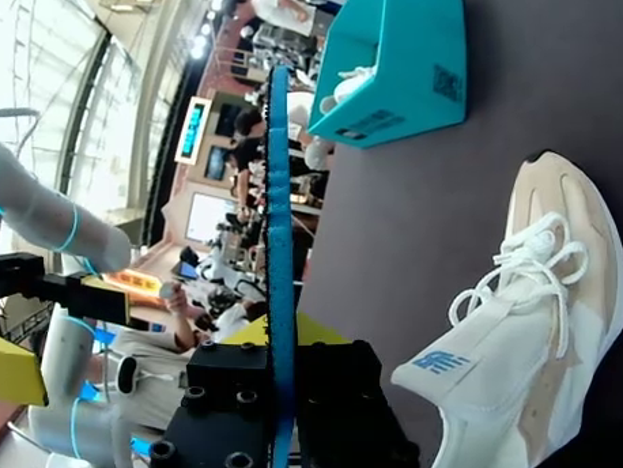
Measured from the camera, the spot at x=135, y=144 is 604 centimeters away.
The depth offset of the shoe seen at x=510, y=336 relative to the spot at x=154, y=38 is -478 centimeters.
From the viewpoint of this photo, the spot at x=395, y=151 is 50 centimeters away.
